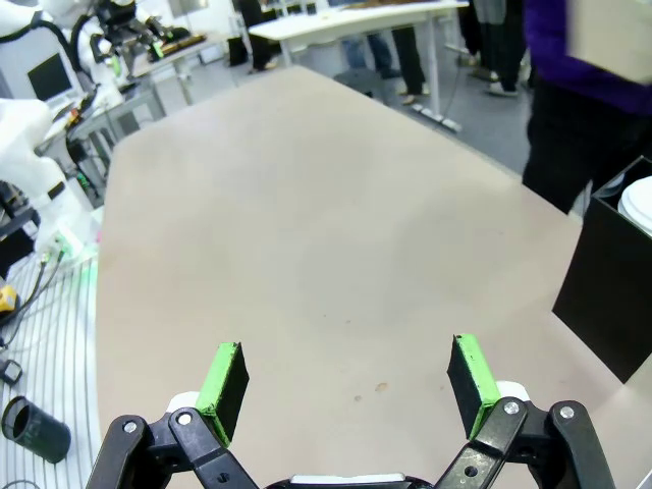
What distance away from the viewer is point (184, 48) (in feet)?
6.163

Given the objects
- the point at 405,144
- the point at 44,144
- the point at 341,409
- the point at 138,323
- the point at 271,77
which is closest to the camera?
the point at 341,409

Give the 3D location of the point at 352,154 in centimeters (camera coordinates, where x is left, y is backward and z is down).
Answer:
(-4.3, -58.8, -15.9)

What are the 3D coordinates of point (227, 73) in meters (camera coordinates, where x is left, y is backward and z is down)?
(1.287, -4.350, -2.331)

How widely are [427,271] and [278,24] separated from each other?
198.7 centimetres

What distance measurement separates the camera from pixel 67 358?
1.915 feet

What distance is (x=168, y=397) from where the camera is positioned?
336 millimetres

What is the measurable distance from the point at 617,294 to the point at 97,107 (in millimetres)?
2481

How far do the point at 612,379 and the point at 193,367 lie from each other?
413 mm

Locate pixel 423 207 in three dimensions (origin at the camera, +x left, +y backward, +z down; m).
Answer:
(-0.124, -0.463, -0.058)

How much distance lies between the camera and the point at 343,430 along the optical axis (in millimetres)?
285

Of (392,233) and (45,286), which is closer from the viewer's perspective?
(392,233)

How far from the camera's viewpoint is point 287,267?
0.435 metres

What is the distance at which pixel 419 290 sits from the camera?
0.373 metres

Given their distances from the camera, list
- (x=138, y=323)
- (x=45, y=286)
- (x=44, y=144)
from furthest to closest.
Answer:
(x=44, y=144) > (x=45, y=286) > (x=138, y=323)

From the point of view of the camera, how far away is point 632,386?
0.237m

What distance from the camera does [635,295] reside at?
0.208 metres

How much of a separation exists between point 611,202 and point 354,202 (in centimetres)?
32.8

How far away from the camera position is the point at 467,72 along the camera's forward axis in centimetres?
317.8

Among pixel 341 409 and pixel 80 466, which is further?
pixel 80 466

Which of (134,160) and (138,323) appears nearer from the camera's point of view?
(138,323)

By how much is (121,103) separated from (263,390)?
7.252ft

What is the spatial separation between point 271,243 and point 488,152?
209.3 cm
